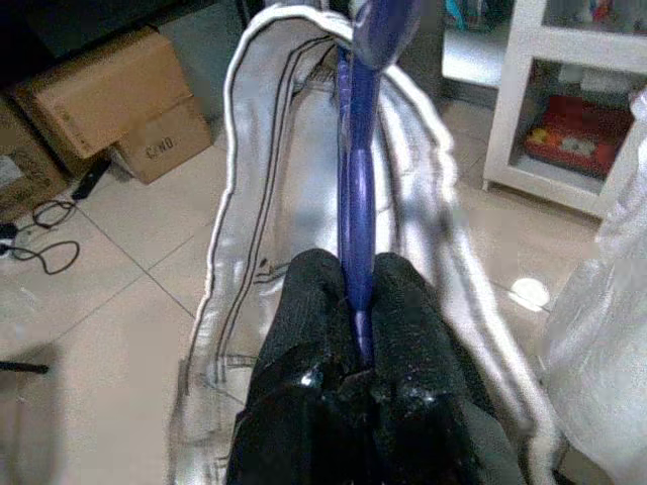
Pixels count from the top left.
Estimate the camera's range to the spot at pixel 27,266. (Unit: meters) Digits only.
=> 1.24
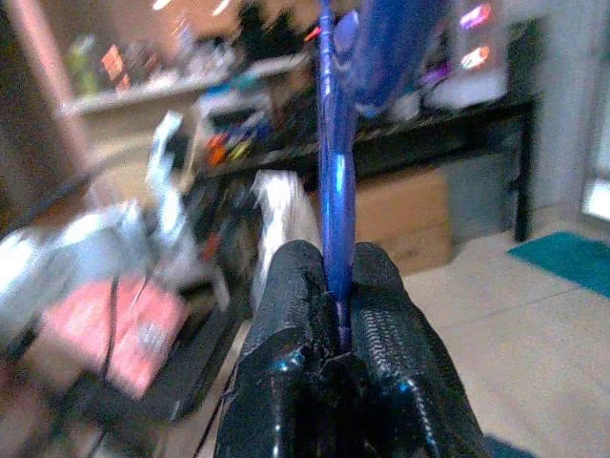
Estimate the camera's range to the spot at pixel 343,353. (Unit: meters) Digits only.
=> 0.07
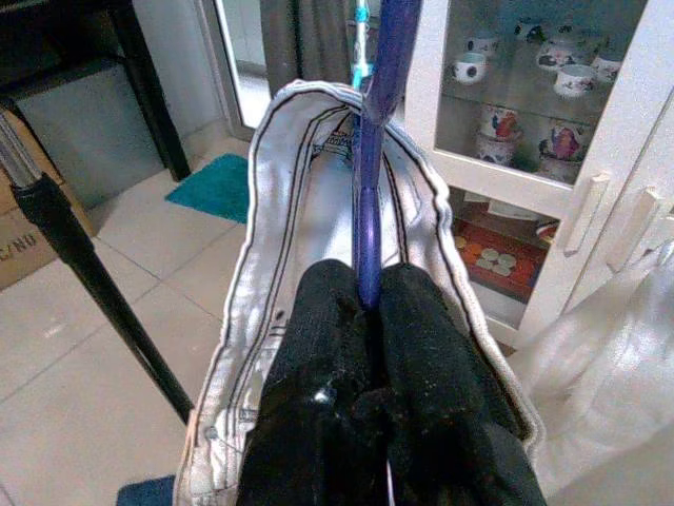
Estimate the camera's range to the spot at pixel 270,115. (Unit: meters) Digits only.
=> 0.13
